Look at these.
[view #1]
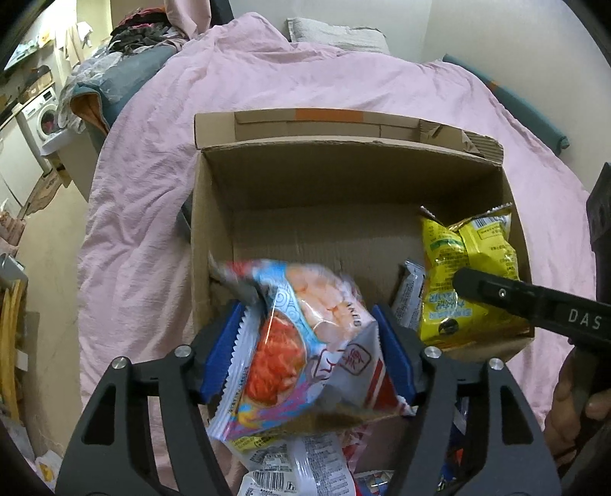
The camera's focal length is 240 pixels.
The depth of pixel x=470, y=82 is 68 cm.
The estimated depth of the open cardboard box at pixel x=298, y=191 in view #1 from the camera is 21 cm.
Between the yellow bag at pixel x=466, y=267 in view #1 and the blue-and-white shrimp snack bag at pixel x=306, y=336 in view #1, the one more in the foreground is the blue-and-white shrimp snack bag.
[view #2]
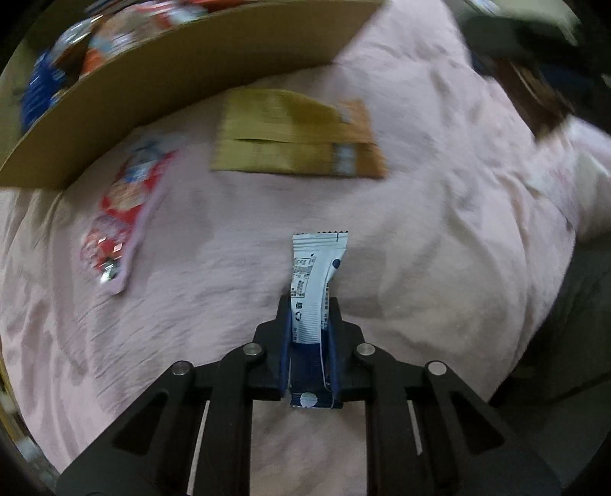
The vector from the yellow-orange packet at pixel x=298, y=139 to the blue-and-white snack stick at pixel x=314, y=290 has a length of 8 cm.
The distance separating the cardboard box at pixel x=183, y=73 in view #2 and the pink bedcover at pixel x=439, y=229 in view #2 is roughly 18 cm.
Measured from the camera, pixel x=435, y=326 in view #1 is 13 cm away.
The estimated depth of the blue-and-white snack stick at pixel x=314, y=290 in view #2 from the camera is 10 cm.
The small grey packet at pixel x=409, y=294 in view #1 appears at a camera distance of 22 cm.
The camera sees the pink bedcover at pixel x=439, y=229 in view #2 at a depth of 13 cm.
